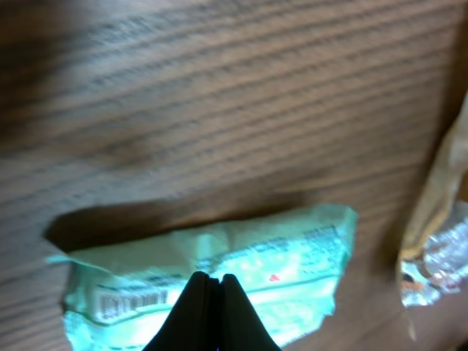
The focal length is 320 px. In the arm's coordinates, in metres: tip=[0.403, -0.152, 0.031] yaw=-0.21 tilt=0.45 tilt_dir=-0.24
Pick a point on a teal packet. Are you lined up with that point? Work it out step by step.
Teal packet: pixel (283, 250)
Where the gripper would land: (168, 220)
Gap right in the picture: about 0.039 m
Gap up in the picture: about -0.010 m
Picture right, in the arm's axes = (cos(yaw), sin(yaw)) = (cos(-0.21), sin(-0.21)) = (0.978, -0.208)
Picture up, in the arm's axes = (-sin(yaw), cos(yaw)) = (0.208, 0.978)
Move = gap right * picture right + gap up * picture up = 0.039 * (0.978, -0.208) + (-0.010) * (0.208, 0.978) = (0.036, -0.018) m
Target = tip + move = (0.403, -0.152) + (0.036, -0.018) = (0.439, -0.170) m
Distance to move = sqrt(0.036^2 + (-0.018)^2) = 0.040 m
Lined up (within 0.02 m)? 0.040 >= 0.02, so no
